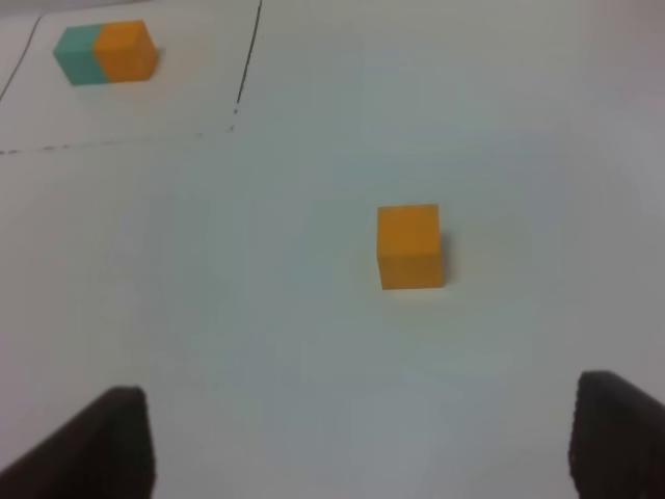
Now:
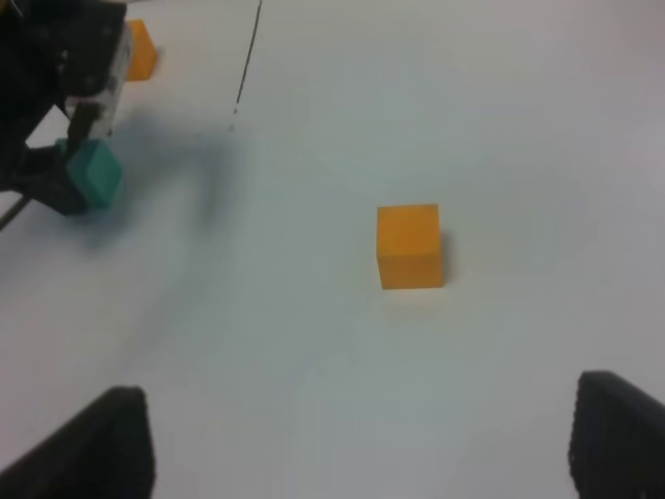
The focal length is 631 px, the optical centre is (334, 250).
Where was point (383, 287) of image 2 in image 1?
[384, 287]
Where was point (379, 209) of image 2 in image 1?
[380, 209]
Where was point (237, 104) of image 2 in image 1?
[237, 104]
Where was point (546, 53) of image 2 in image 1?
[547, 51]
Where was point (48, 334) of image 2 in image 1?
[47, 335]
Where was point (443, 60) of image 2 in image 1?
[444, 59]
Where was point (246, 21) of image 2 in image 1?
[246, 19]
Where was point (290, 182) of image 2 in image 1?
[290, 182]
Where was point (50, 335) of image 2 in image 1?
[49, 336]
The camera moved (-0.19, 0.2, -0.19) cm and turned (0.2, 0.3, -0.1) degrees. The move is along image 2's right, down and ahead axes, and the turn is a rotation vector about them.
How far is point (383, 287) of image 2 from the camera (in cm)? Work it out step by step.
Same point in image 1: (384, 287)
Lens distortion: small
Without the rotation = (384, 287) rotated by (-0.2, -0.3, 0.1) degrees = (381, 289)
Disparity in x = 381 - 383 = -2 px, too small to triangulate
Estimated depth ≈ 41.9 cm
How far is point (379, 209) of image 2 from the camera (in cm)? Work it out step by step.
Same point in image 1: (380, 209)
Lens distortion: small
Without the rotation = (380, 209) rotated by (-0.2, -0.3, 0.1) degrees = (377, 211)
Disparity in x = 377 - 379 = -2 px, too small to triangulate
Estimated depth ≈ 41.5 cm
